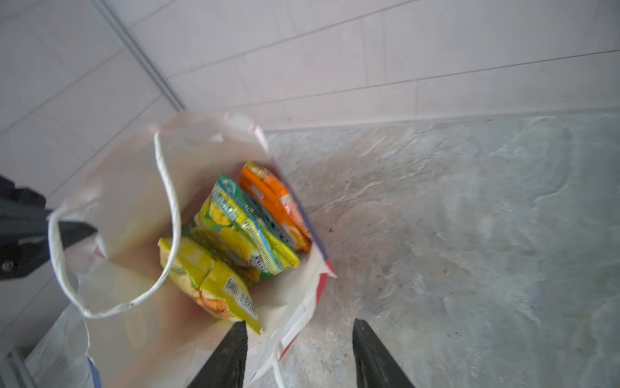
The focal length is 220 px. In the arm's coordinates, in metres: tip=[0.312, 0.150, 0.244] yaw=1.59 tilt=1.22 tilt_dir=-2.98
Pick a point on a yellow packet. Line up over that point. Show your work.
Yellow packet: pixel (203, 276)
Where the gripper would land: (365, 384)
Error right in the picture ≈ -0.140 m
Error up in the picture ≈ 0.084 m
Picture right, in the arm's axes = (cos(yaw), sin(yaw)) = (cos(1.59), sin(1.59)) = (-0.019, 1.000)
Picture up, in the arm's axes = (-sin(yaw), cos(yaw)) = (-1.000, -0.019)
Move = error right × picture right + error up × picture up = -0.140 × (-0.019, 1.000) + 0.084 × (-1.000, -0.019) = (-0.081, -0.142) m
New position = tip + move = (0.312, 0.150) + (-0.081, -0.142) = (0.231, 0.008) m
Length of the move = √((-0.081)² + (-0.142)²) = 0.163 m
Lined up to begin with (within 0.02 m)? 0.163 ≥ 0.02, so no
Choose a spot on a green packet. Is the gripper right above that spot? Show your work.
Green packet: pixel (224, 220)
Where the gripper would land: (365, 384)
Error right in the picture ≈ -0.114 m
Error up in the picture ≈ 0.137 m
Picture right, in the arm's axes = (cos(yaw), sin(yaw)) = (cos(1.59), sin(1.59)) = (-0.019, 1.000)
Picture up, in the arm's axes = (-sin(yaw), cos(yaw)) = (-1.000, -0.019)
Move = error right × picture right + error up × picture up = -0.114 × (-0.019, 1.000) + 0.137 × (-1.000, -0.019) = (-0.135, -0.117) m
New position = tip + move = (0.312, 0.150) + (-0.135, -0.117) = (0.177, 0.033) m
Length of the move = √((-0.135)² + (-0.117)²) = 0.179 m
Lined up (within 0.02 m)? 0.179 ≥ 0.02, so no
